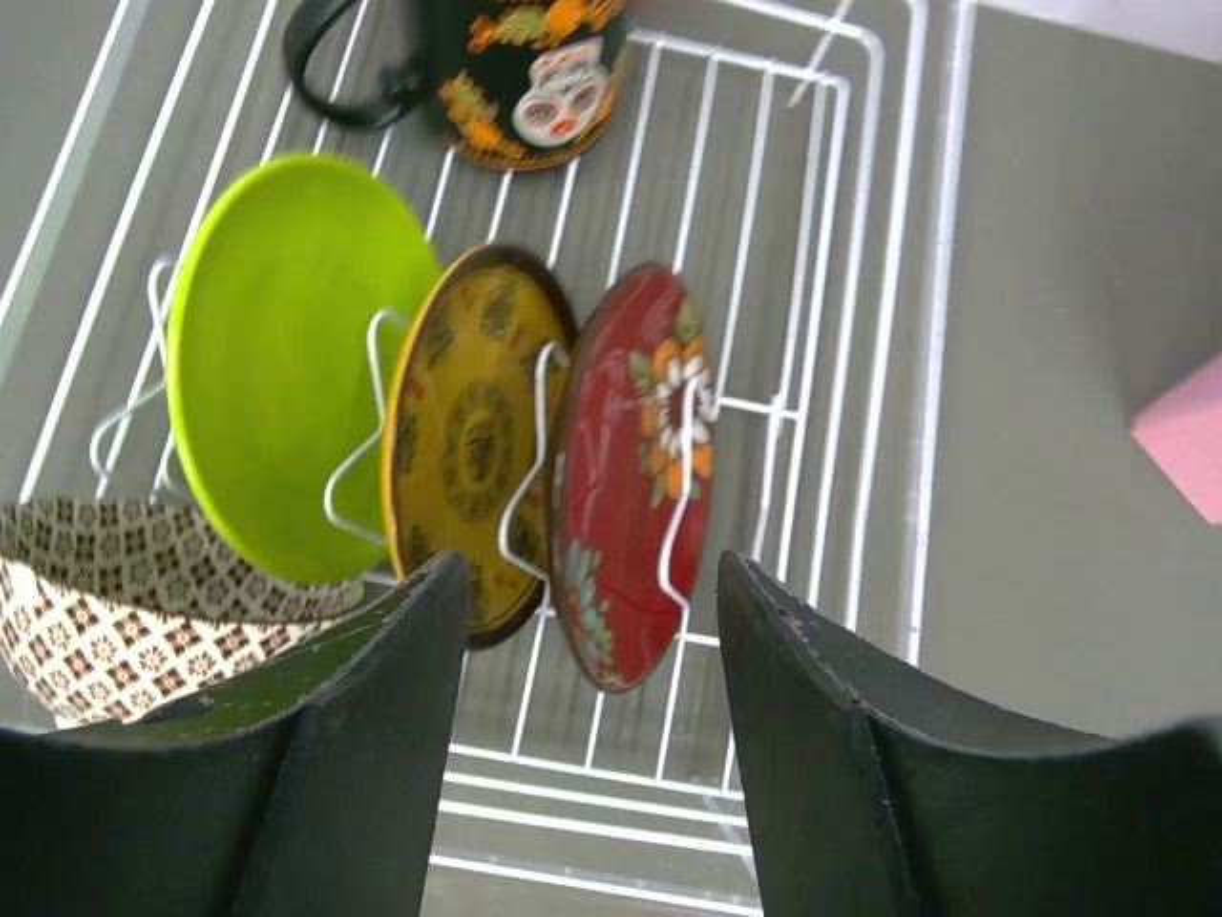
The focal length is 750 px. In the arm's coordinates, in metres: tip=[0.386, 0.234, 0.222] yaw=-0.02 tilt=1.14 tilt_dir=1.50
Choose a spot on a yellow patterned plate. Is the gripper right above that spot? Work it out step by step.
Yellow patterned plate: at (468, 430)
Spot straight below the gripper: (562, 600)
Offset right in the picture ≈ -0.032 m
Offset up in the picture ≈ 0.063 m
Picture right, in the arm's axes = (cos(yaw), sin(yaw)) = (cos(-0.02), sin(-0.02)) = (1.000, -0.020)
Picture up, in the arm's axes = (-sin(yaw), cos(yaw)) = (0.020, 1.000)
Move = offset right × picture right + offset up × picture up = -0.032 × (1.000, -0.020) + 0.063 × (0.020, 1.000) = (-0.031, 0.064) m
New position = tip + move = (0.386, 0.234) + (-0.031, 0.064) = (0.355, 0.298) m
Length of the move = √((-0.031)² + 0.064²) = 0.071 m
Lined up (within 0.02 m)? 0.071 ≥ 0.02, so no
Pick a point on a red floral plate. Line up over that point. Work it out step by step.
Red floral plate: at (638, 459)
Spot straight below the gripper: (562, 600)
Offset right in the picture ≈ 0.030 m
Offset up in the picture ≈ 0.056 m
Picture right, in the arm's axes = (cos(yaw), sin(yaw)) = (cos(-0.02), sin(-0.02)) = (1.000, -0.020)
Picture up, in the arm's axes = (-sin(yaw), cos(yaw)) = (0.020, 1.000)
Move = offset right × picture right + offset up × picture up = 0.030 × (1.000, -0.020) + 0.056 × (0.020, 1.000) = (0.031, 0.055) m
New position = tip + move = (0.386, 0.234) + (0.031, 0.055) = (0.417, 0.289) m
Length of the move = √(0.031² + 0.055²) = 0.063 m
Lined up to begin with (within 0.02 m)? 0.063 ≥ 0.02, so no
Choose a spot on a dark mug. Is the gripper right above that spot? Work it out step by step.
Dark mug: at (514, 79)
Spot straight below the gripper: (562, 600)
Offset right in the picture ≈ -0.022 m
Offset up in the picture ≈ 0.214 m
Picture right, in the arm's axes = (cos(yaw), sin(yaw)) = (cos(-0.02), sin(-0.02)) = (1.000, -0.020)
Picture up, in the arm's axes = (-sin(yaw), cos(yaw)) = (0.020, 1.000)
Move = offset right × picture right + offset up × picture up = -0.022 × (1.000, -0.020) + 0.214 × (0.020, 1.000) = (-0.018, 0.214) m
New position = tip + move = (0.386, 0.234) + (-0.018, 0.214) = (0.368, 0.448) m
Length of the move = √((-0.018)² + 0.214²) = 0.215 m
Lined up (within 0.02 m)? 0.215 ≥ 0.02, so no
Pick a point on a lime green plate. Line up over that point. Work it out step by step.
Lime green plate: at (287, 363)
Spot straight below the gripper: (562, 600)
Offset right in the picture ≈ -0.092 m
Offset up in the picture ≈ 0.077 m
Picture right, in the arm's axes = (cos(yaw), sin(yaw)) = (cos(-0.02), sin(-0.02)) = (1.000, -0.020)
Picture up, in the arm's axes = (-sin(yaw), cos(yaw)) = (0.020, 1.000)
Move = offset right × picture right + offset up × picture up = -0.092 × (1.000, -0.020) + 0.077 × (0.020, 1.000) = (-0.090, 0.079) m
New position = tip + move = (0.386, 0.234) + (-0.090, 0.079) = (0.296, 0.313) m
Length of the move = √((-0.090)² + 0.079²) = 0.120 m
Lined up to begin with (within 0.02 m)? 0.120 ≥ 0.02, so no
